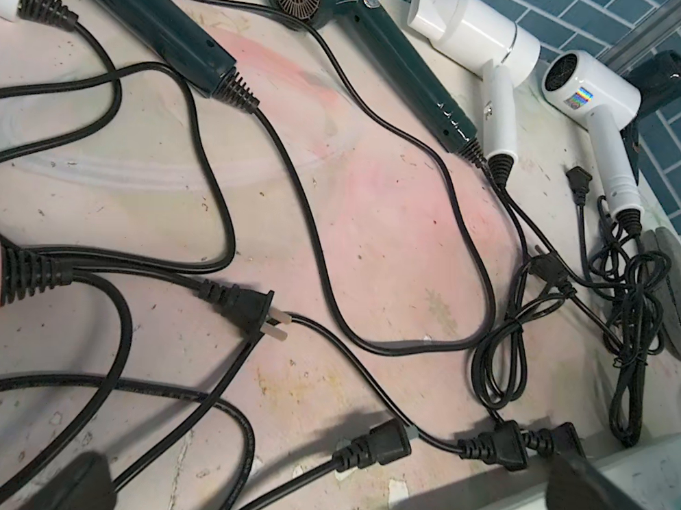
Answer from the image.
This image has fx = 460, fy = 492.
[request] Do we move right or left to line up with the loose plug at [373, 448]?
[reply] right
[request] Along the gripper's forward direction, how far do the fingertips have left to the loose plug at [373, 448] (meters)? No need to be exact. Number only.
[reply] 0.10
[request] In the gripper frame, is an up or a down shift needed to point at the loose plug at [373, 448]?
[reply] down
